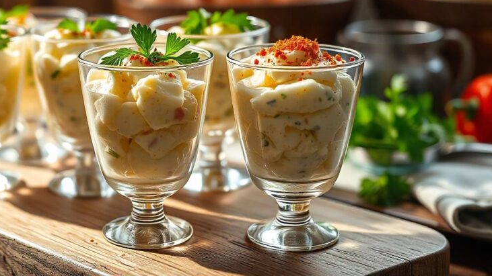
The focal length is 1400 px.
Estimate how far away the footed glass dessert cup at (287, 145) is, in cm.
81.4
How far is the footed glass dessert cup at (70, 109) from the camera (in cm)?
93.5
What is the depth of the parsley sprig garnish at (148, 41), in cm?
82.8
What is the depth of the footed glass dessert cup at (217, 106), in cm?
95.6
